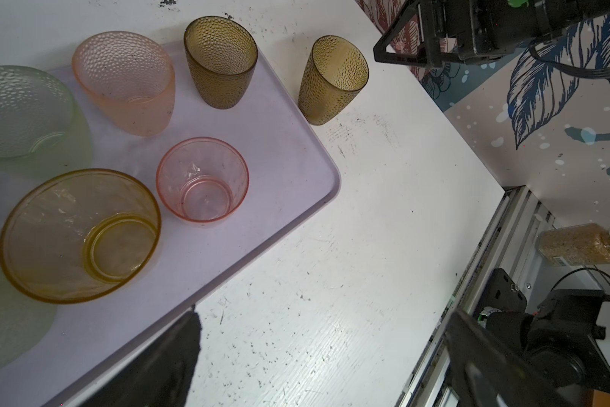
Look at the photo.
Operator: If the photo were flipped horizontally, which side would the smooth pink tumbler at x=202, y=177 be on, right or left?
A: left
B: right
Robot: B: right
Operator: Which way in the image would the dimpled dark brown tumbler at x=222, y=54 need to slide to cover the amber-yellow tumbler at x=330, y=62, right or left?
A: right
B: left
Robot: A: right
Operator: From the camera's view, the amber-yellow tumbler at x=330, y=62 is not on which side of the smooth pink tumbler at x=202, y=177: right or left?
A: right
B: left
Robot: B: left
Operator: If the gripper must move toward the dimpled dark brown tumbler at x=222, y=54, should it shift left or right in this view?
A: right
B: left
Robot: B: left
